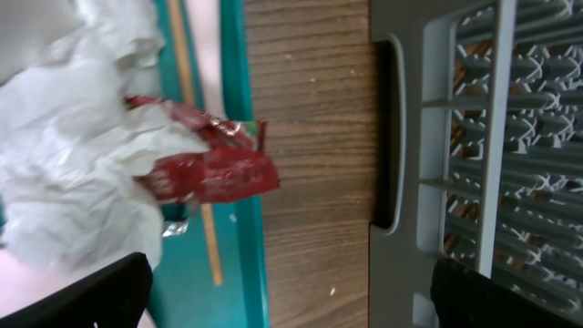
Prompt: Which edge of the photo, right or left, is the teal tray located at (x=191, y=303) farther from?
Response: right

Prompt: In OpenGL-style texture coordinates with v = 0 at the bottom of the image, which has the smaller v, the wooden stick located at (x=180, y=48) or the red wrapper located at (x=221, y=176)?
Response: the red wrapper

Prompt: If the teal tray located at (x=191, y=303) were knocked straight sideways toward the closer of the photo's left and right edges, which edge would it head for, left or right?
Response: left

Prompt: Should the gripper head right in the camera's view if it wants to get sideways closer to the wooden stick located at (x=180, y=48)?
Response: no

Prompt: With pixel columns counted from the left edge, is the centre column minus the wooden stick located at (x=180, y=48)'s column positive or negative?
Response: positive

Prompt: Which has less clearance from the photo's top edge, the red wrapper located at (x=221, y=176) or the wooden stick located at (x=180, y=48)?
Response: the wooden stick

